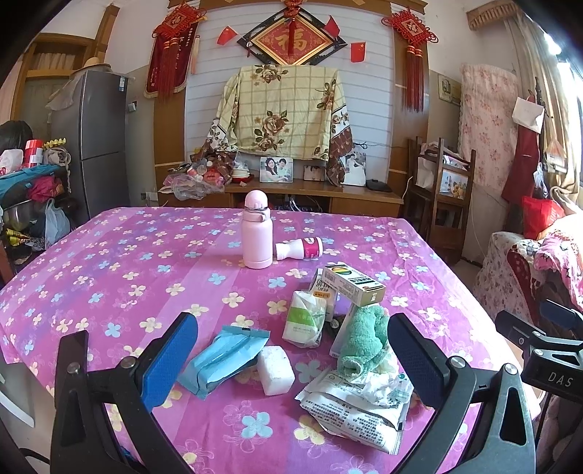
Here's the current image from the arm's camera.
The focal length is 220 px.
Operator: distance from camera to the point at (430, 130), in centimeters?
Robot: I'd estimate 145.3 centimeters.
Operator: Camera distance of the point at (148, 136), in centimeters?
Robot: 154.2 centimeters, roughly.
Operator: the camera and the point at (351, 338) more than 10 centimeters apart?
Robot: yes
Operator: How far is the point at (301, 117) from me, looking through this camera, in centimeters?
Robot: About 142.0 centimeters from the camera.
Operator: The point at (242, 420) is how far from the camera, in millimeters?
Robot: I'd estimate 196 millimeters.
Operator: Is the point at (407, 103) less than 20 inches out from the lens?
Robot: no
